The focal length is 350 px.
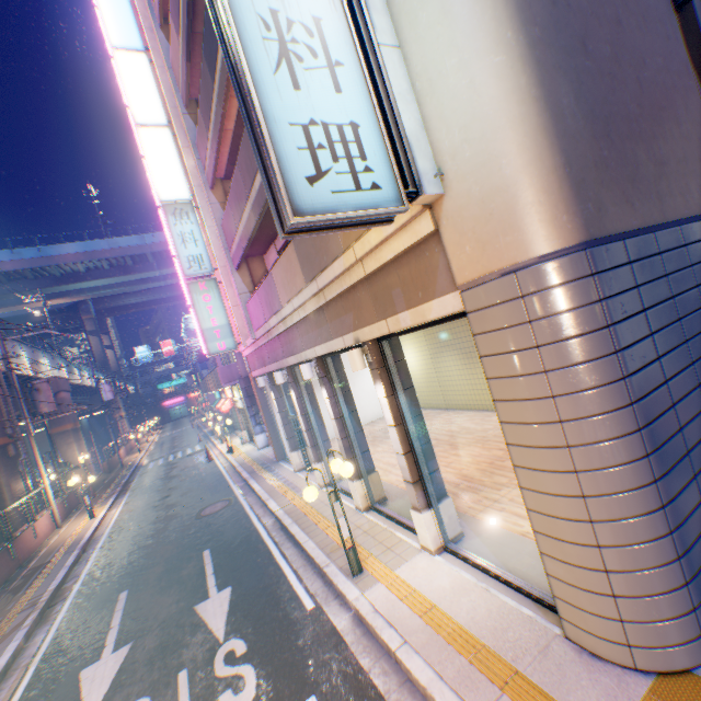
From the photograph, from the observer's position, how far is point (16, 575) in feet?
40.4

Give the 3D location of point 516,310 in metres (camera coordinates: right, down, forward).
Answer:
(1.78, -0.43, 3.76)

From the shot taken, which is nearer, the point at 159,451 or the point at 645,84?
the point at 645,84

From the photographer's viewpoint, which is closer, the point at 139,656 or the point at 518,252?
the point at 518,252

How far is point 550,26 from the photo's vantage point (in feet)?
12.6

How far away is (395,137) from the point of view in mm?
3932

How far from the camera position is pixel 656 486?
3611 millimetres

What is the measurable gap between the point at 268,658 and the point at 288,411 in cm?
925

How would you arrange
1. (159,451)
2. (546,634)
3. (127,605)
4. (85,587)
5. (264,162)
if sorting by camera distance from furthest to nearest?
(159,451) > (85,587) > (127,605) > (546,634) > (264,162)

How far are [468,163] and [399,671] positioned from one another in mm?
6483

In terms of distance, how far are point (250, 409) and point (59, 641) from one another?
13.4 m

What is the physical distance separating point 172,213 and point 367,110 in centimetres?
1450

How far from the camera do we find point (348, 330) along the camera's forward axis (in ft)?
23.4

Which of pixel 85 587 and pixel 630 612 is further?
pixel 85 587

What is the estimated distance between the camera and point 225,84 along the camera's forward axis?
28.9ft

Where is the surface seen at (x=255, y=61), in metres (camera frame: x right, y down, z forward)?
(-0.86, -2.63, 3.19)

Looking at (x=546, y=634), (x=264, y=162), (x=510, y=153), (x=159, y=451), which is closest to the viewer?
(x=264, y=162)

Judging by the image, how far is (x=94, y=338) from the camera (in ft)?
189

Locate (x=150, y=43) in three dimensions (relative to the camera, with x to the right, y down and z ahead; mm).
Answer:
(-8421, -12943, 14766)

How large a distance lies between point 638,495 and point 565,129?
3.89 metres

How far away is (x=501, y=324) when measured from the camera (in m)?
3.90

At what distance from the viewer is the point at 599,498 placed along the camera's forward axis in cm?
366

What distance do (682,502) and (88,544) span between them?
18.3 m
